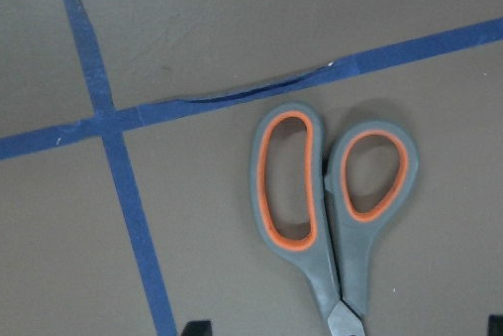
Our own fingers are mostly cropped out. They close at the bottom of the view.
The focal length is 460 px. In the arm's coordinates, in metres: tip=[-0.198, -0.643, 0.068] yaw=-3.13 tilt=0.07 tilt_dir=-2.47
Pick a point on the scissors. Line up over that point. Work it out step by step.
Scissors: at (353, 245)
Spot straight below the gripper: (333, 278)
Offset right in the image ≈ 0.009 m
Offset up in the image ≈ 0.016 m
Image right, in the arm's axes = (cos(yaw), sin(yaw)) = (cos(-3.13), sin(-3.13)) = (-1.000, -0.012)
Image up, in the arm's axes = (-sin(yaw), cos(yaw)) = (0.012, -1.000)
Move = offset right * image right + offset up * image up = 0.009 * (-1.000, -0.012) + 0.016 * (0.012, -1.000) = (-0.009, -0.016) m
Target = tip + move = (-0.198, -0.643) + (-0.009, -0.016) = (-0.207, -0.659) m
Length of the move = sqrt((-0.009)^2 + (-0.016)^2) = 0.018 m
Lined up before moving (within 0.02 m)? 0.018 < 0.02, so yes
